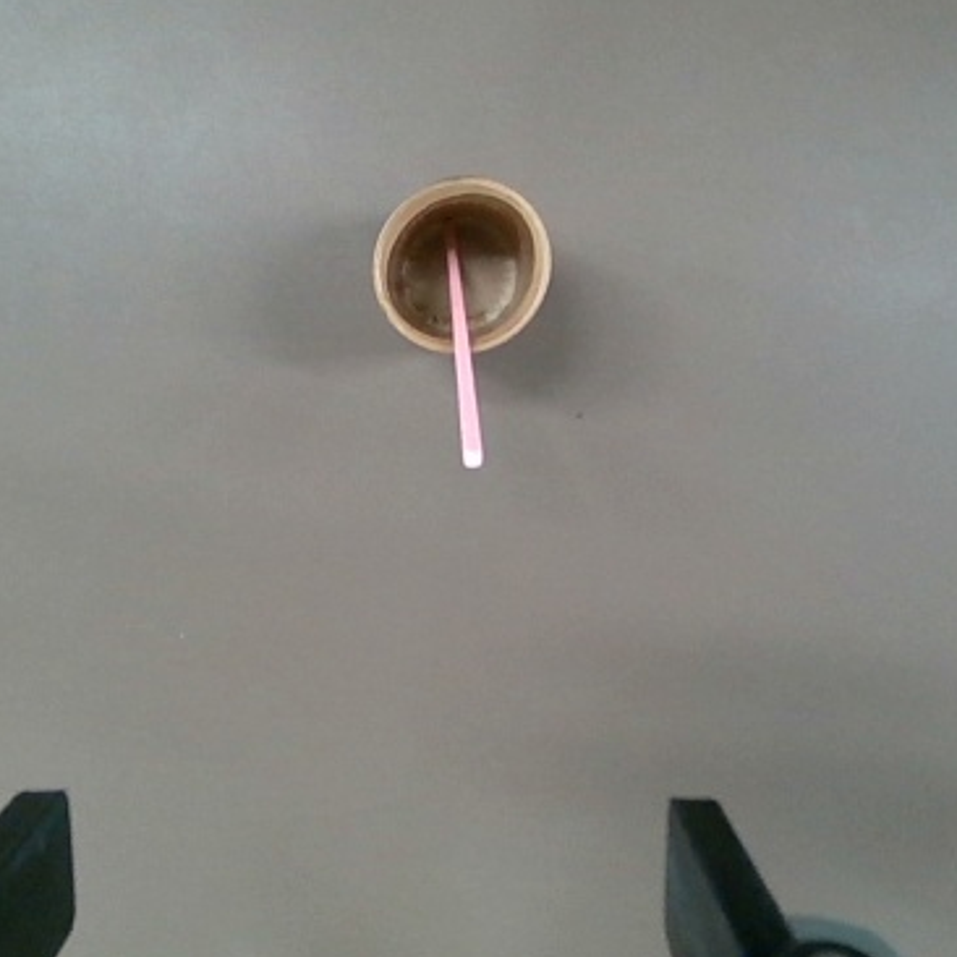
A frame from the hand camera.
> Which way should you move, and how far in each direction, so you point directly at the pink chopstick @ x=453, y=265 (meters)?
right: 0.018m and up: 0.113m
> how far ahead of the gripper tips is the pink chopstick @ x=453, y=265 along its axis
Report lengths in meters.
0.359m
